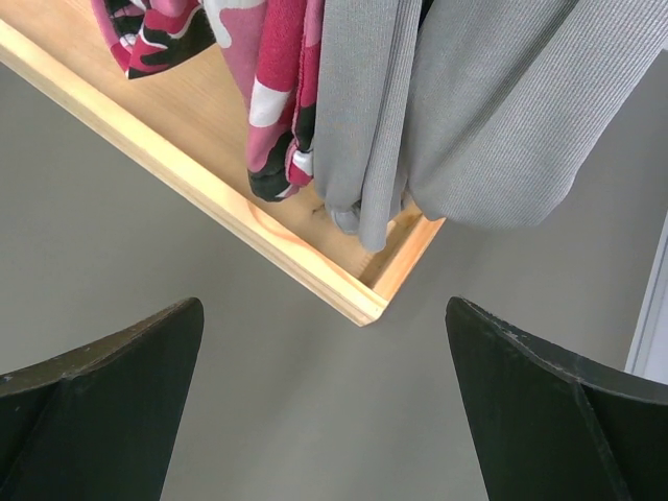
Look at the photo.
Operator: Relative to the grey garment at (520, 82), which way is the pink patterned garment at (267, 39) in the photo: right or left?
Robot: left
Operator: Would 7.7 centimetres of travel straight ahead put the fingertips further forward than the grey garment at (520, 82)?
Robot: yes
